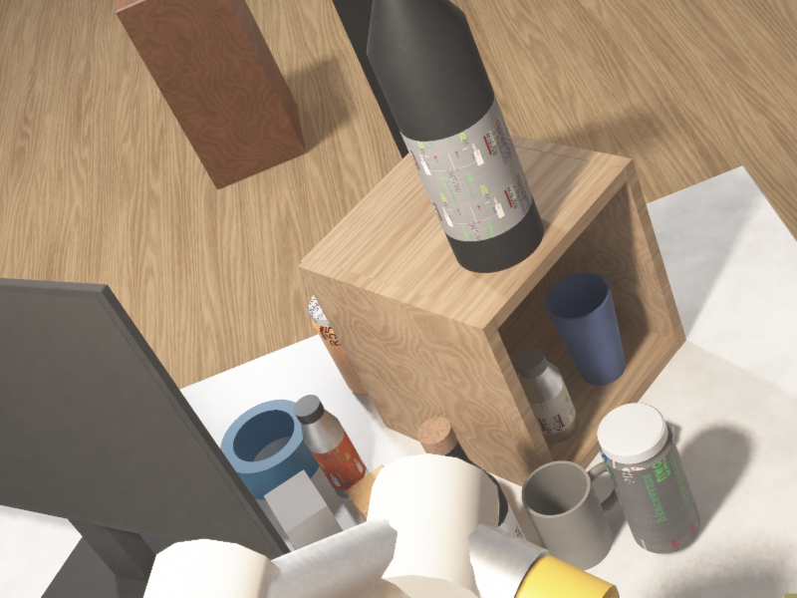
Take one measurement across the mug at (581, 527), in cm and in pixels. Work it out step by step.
Physical span ≈ 10.4 cm
Endpoints: (554, 461), (596, 564)
Apparent span = √((596 - 554)² + (564 - 461)²) = 111 px
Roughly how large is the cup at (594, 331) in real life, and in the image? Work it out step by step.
Physical span ≈ 12.1 cm
Endpoints: (566, 276), (617, 377)
Apparent span = √((617 - 566)² + (377 - 276)²) = 113 px
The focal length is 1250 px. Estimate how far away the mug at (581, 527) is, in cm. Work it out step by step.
Distance from the camera = focal length × physical span / apparent span = 1250 × 10.4 / 111 = 117.1 cm
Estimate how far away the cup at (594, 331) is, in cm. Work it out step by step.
Distance from the camera = focal length × physical span / apparent span = 1250 × 12.1 / 113 = 133.8 cm
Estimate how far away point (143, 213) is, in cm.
342.1
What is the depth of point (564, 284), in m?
1.307
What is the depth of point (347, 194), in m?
3.132
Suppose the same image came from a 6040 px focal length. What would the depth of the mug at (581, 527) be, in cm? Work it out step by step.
Distance from the camera = focal length × physical span / apparent span = 6040 × 10.4 / 111 = 565.9 cm
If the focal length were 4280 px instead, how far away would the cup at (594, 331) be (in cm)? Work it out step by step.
Distance from the camera = focal length × physical span / apparent span = 4280 × 12.1 / 113 = 458.3 cm
